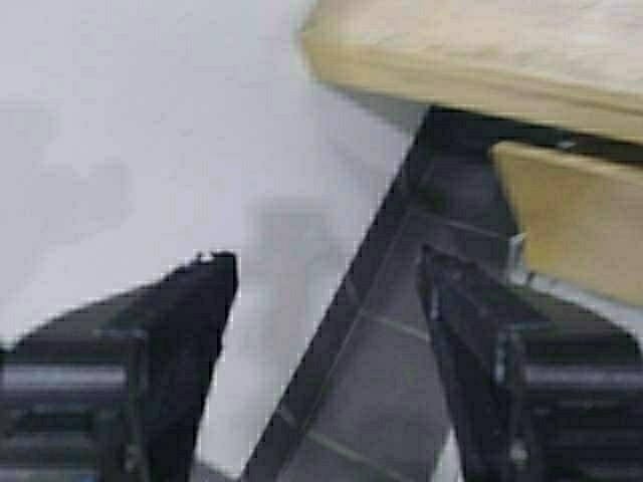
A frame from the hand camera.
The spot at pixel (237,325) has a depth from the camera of 91.6 cm.
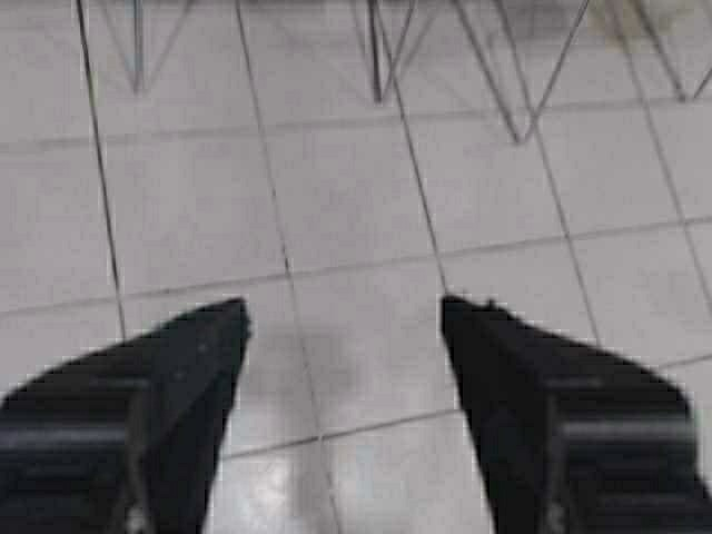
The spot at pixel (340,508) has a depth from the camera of 121.8 cm.
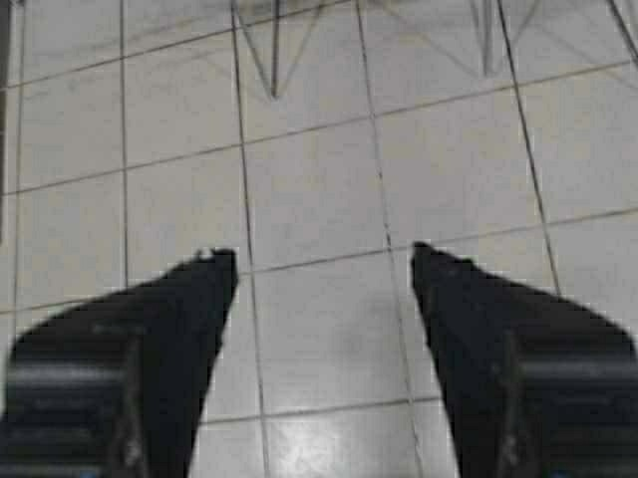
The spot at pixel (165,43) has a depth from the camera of 148.1 cm.
